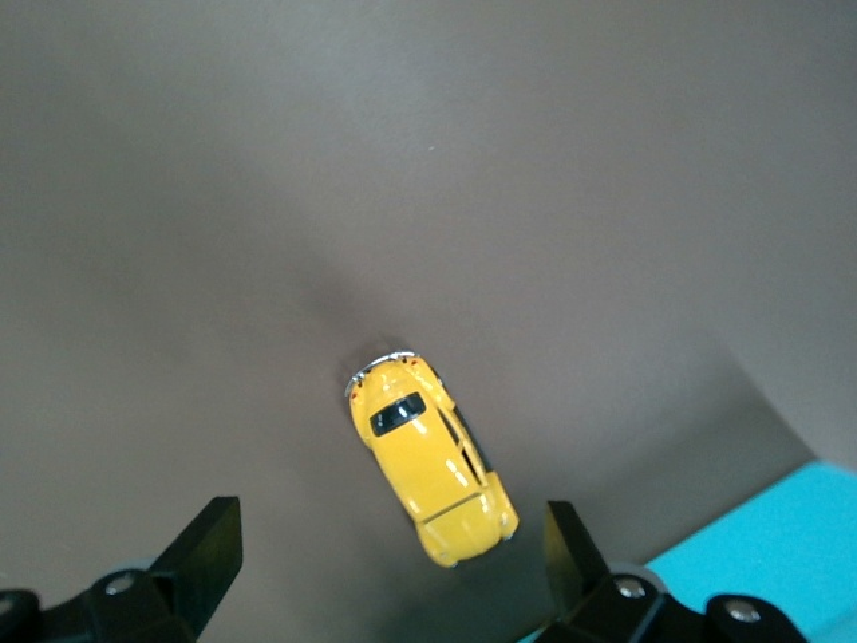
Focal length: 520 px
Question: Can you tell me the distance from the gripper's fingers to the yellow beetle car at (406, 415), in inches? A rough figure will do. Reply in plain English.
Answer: The separation between the fingertips and the yellow beetle car at (406, 415) measures 3 inches.

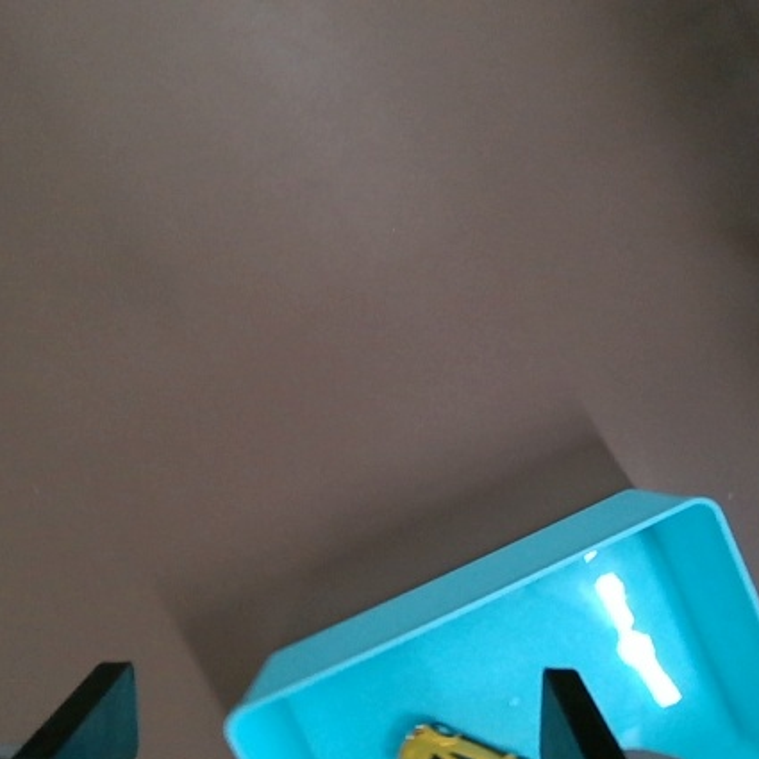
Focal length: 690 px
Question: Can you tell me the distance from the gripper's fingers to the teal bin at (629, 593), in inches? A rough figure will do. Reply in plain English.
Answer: The separation between the fingertips and the teal bin at (629, 593) measures 16 inches.

